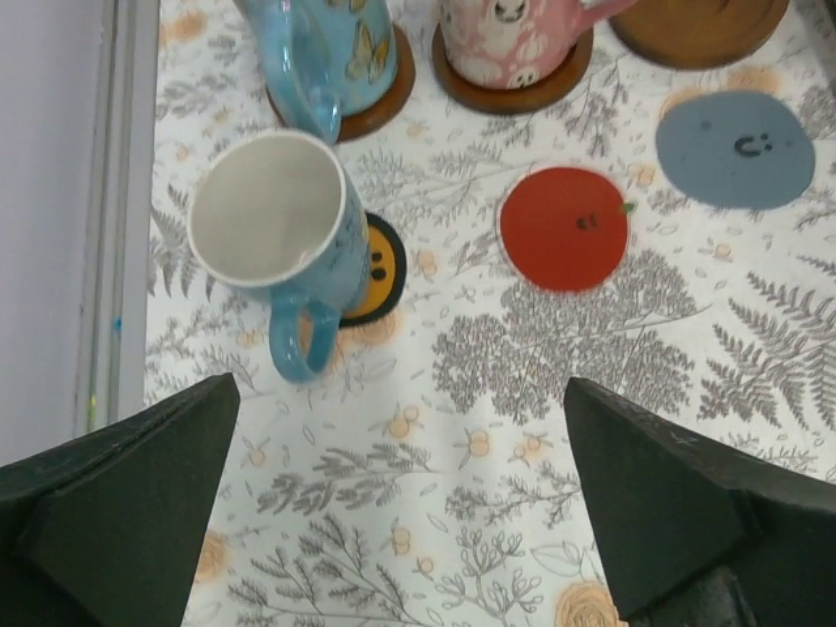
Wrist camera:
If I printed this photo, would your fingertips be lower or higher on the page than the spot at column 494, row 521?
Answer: Higher
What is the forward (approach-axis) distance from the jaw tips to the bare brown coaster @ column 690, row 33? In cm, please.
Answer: Roughly 29.4 cm
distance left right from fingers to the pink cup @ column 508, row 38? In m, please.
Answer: 0.061 m right
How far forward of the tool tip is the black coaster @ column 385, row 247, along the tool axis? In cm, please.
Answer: Roughly 18.9 cm
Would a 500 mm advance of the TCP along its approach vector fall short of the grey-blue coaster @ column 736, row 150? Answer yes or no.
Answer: No
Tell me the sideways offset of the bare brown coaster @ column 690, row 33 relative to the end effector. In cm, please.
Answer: 18.6 cm right
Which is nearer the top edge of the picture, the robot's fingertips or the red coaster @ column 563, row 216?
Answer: The red coaster @ column 563, row 216
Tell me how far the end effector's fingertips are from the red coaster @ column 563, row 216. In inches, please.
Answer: Roughly 9.4 in
